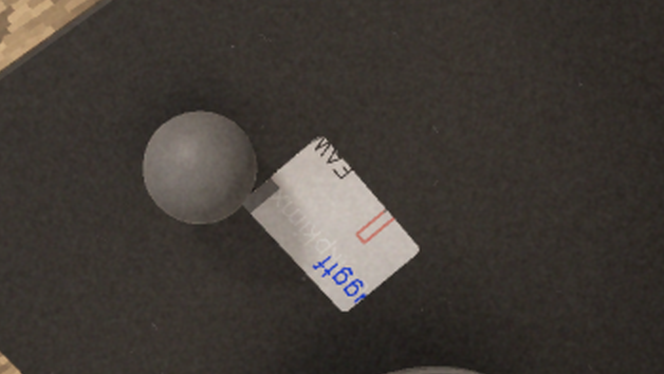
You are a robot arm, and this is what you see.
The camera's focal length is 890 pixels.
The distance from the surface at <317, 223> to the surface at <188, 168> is 9.6 cm.
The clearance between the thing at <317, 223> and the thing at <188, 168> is 1.6 cm.
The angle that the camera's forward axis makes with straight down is 21 degrees.
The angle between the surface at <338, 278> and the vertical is 90 degrees.
